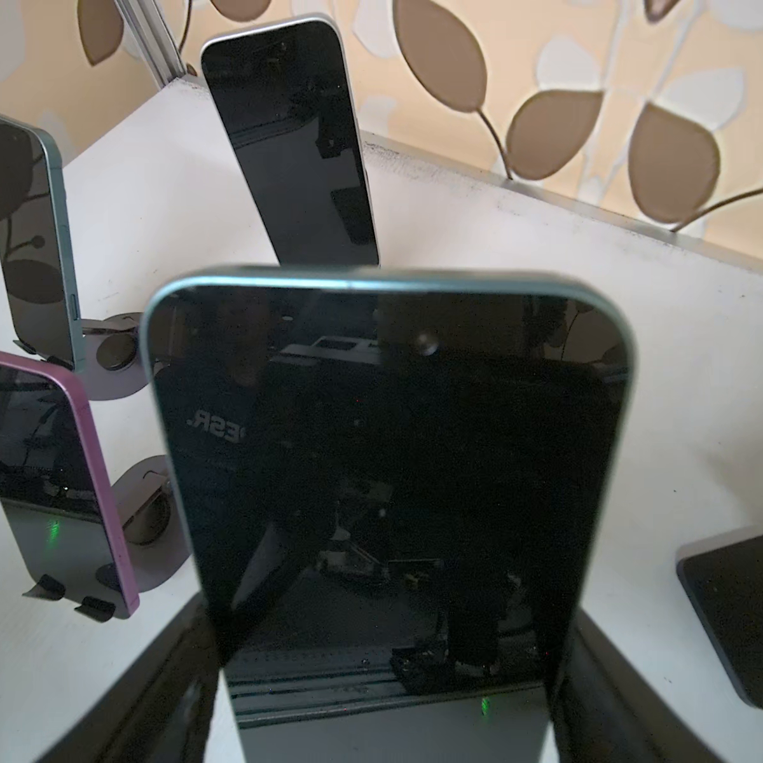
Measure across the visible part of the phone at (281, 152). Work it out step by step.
Physical size ≈ 7.0 cm
Edges: (239, 162), (358, 135)
Apparent size = sqrt((358 - 239)^2 + (162 - 135)^2) = 122 px
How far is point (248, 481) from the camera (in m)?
0.073
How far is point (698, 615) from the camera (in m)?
0.244
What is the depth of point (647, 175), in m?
0.374
